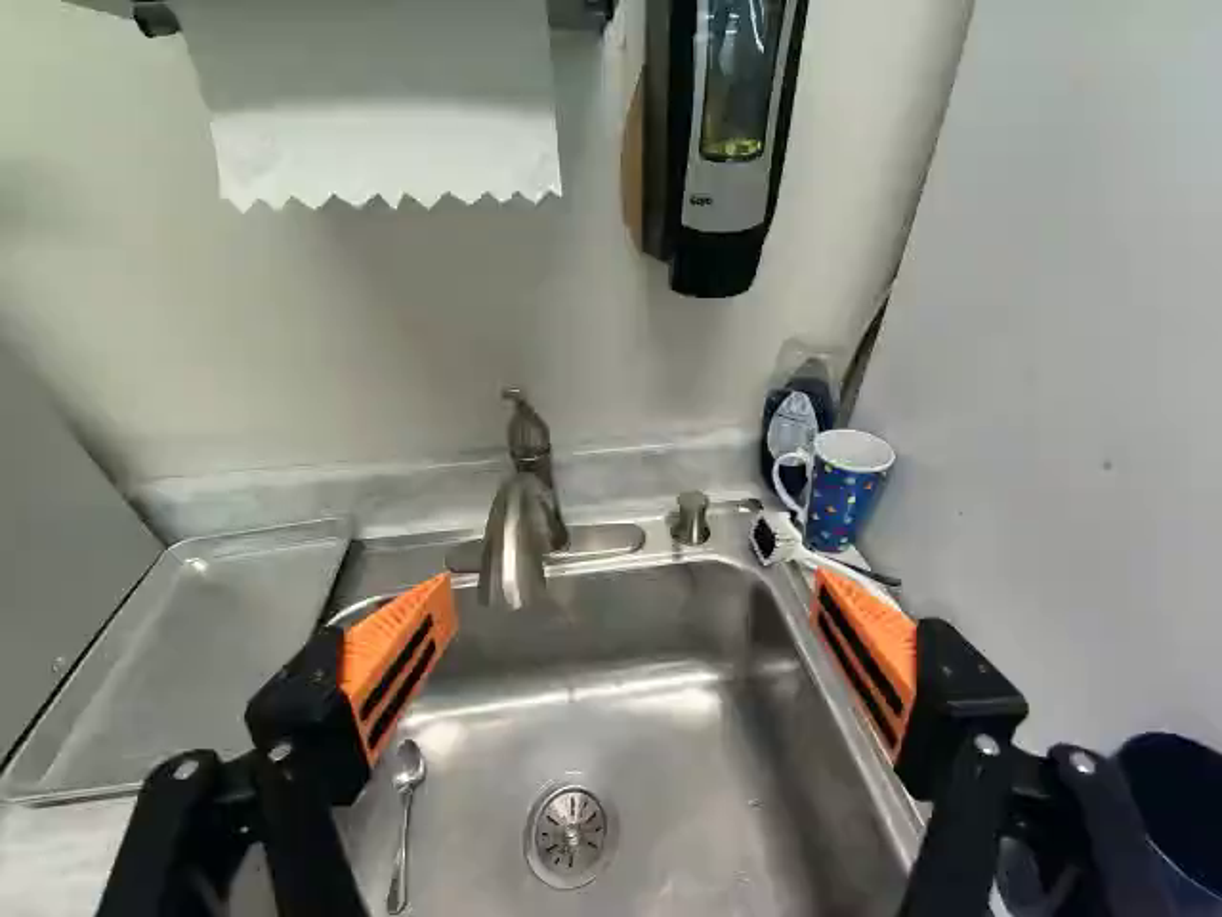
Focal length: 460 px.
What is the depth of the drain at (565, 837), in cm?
55.2
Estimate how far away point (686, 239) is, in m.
0.425
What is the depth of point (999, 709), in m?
0.107
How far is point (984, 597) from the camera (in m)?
0.426
